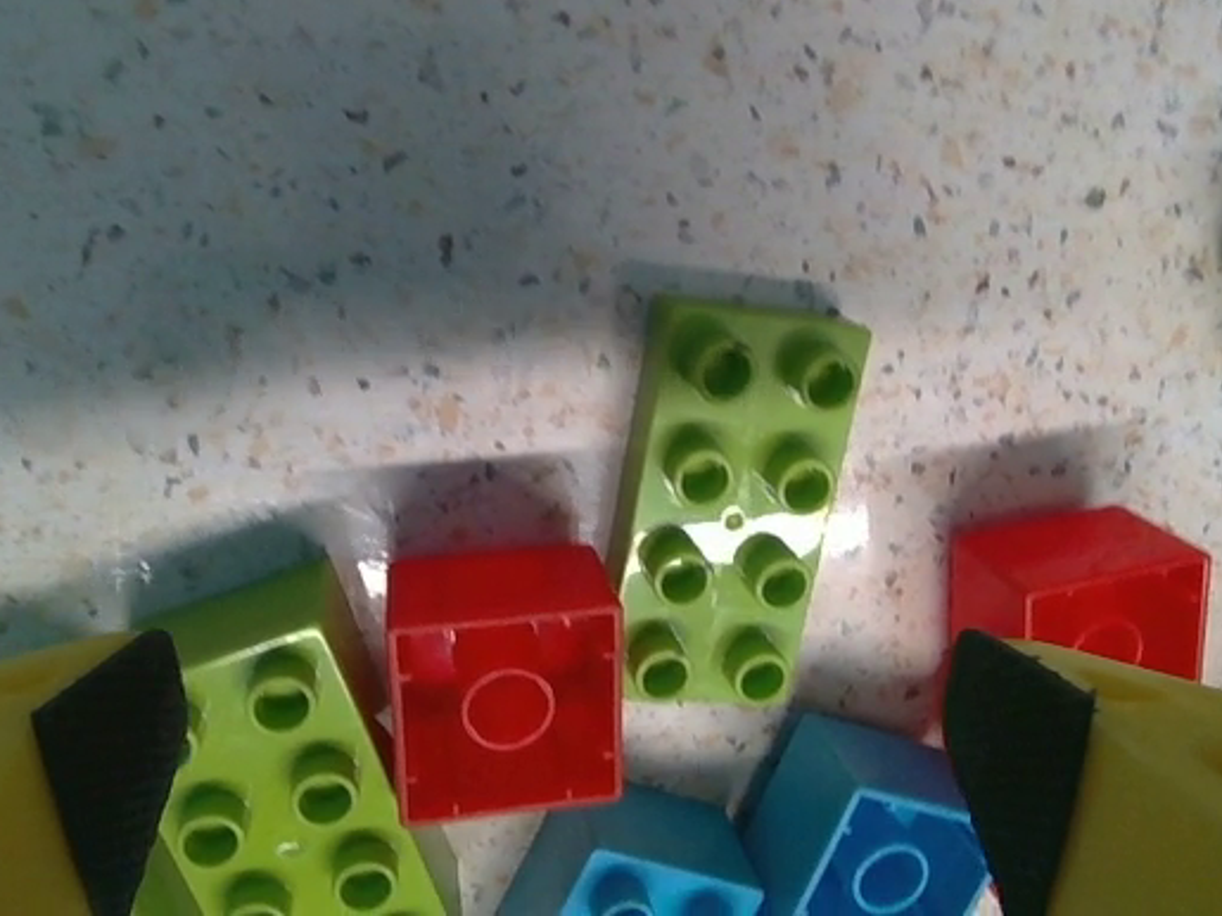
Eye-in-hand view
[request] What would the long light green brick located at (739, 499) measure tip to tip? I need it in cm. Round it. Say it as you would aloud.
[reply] six centimetres
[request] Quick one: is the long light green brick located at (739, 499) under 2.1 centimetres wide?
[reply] no
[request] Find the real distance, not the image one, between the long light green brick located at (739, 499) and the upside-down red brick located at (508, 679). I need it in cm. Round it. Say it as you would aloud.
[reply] four centimetres
